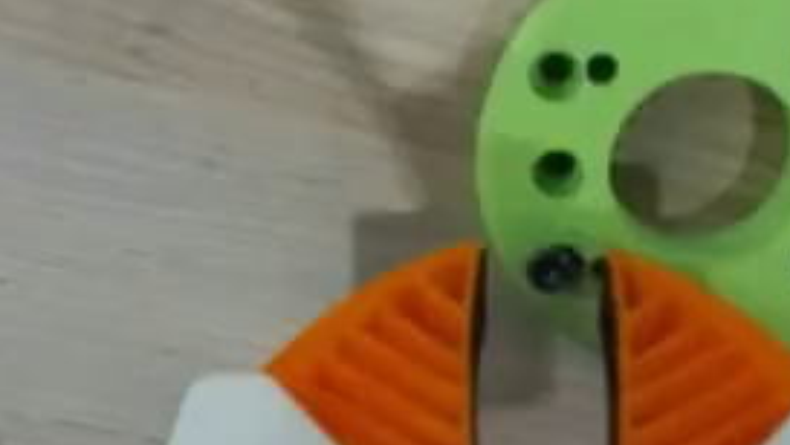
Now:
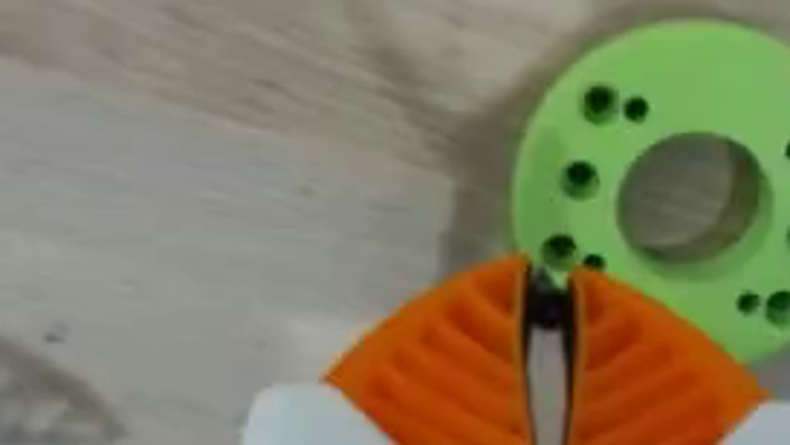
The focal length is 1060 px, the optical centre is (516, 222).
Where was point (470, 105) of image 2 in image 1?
[409, 47]
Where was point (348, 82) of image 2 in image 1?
[257, 22]
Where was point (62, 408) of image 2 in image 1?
out of view
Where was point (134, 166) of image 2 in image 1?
out of view
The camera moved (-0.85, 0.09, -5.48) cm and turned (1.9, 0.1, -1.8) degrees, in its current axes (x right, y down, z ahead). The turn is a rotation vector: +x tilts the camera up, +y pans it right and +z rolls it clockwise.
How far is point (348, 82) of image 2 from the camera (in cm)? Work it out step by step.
Match in image 1: (257, 22)
Lens distortion: small
With the camera's turn undone = (257, 22) rotated by (-1.9, -0.1, 1.8) degrees = (262, 50)
Disparity in x = 262 - 348 = -86 px
Pixels from centre = 262 - 516 = -254 px
Depth = (focal length * move right - pixels from centre * move ahead) / disparity = (1060 * (-0.85) - (-254) * (-5.48)) / (-86) = (-901 - 1391.92) / (-86) = -2292.92 / (-86) = 26.7 cm
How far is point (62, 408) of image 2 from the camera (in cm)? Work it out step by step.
Match in image 1: out of view, so can't triangulate
Depth ~ 29.5 cm
